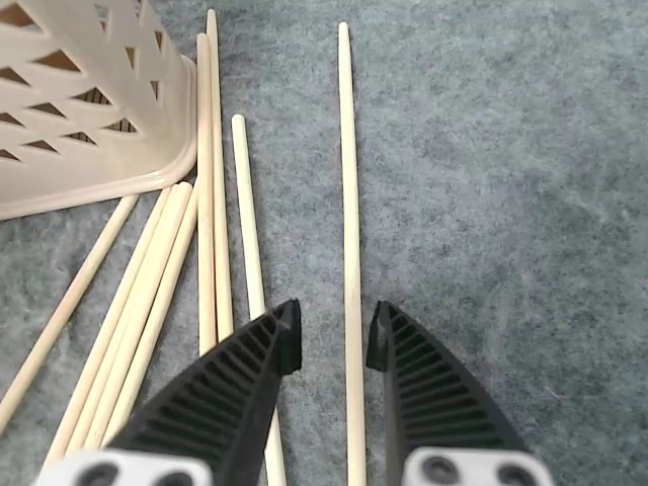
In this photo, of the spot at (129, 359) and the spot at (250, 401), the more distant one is the spot at (129, 359).
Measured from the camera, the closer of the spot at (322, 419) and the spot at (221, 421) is the spot at (221, 421).
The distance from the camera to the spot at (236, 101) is 21 cm.
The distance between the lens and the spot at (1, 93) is 14 cm.
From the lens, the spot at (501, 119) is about 18 cm away.
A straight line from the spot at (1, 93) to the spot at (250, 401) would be 13 cm long.
